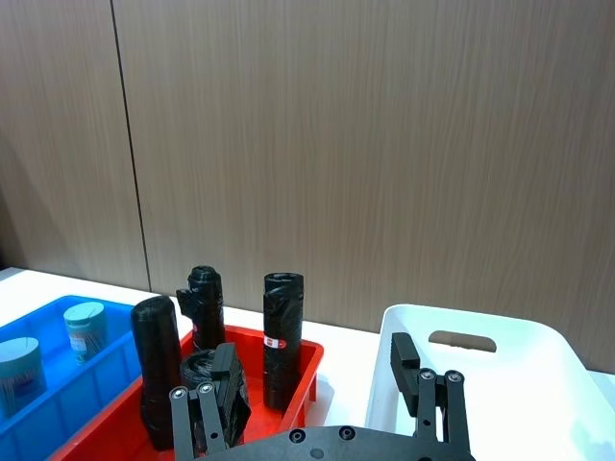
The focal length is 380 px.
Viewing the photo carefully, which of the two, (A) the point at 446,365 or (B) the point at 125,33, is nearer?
(A) the point at 446,365

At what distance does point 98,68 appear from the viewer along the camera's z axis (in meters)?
0.629

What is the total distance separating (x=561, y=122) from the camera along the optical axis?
448 mm

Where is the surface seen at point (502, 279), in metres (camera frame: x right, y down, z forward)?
(0.275, 0.067, 0.527)

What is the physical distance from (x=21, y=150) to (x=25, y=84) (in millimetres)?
127

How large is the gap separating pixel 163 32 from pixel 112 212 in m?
0.337

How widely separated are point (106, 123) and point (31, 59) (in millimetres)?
176

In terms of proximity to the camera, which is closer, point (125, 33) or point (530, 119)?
point (530, 119)

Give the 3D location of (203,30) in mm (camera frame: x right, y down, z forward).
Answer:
(-152, -299, 558)

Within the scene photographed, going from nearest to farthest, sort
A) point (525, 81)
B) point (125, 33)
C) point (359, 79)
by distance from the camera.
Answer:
point (525, 81)
point (359, 79)
point (125, 33)

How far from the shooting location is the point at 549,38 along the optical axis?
428 mm

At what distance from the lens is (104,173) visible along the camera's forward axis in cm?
69.1

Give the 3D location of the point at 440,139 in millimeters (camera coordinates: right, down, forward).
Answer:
(179, -121, 499)

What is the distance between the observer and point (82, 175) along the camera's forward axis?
708 millimetres

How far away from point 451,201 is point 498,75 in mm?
165

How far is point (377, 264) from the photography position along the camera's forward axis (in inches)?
22.90

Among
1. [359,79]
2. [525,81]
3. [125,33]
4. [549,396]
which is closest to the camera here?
[549,396]

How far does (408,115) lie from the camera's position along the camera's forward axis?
1.651ft

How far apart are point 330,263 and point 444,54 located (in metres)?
0.334

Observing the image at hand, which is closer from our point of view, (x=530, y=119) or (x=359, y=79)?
(x=530, y=119)

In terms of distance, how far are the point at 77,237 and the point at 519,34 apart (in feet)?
2.684

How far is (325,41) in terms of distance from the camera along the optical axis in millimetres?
509

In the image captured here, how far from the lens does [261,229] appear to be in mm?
627
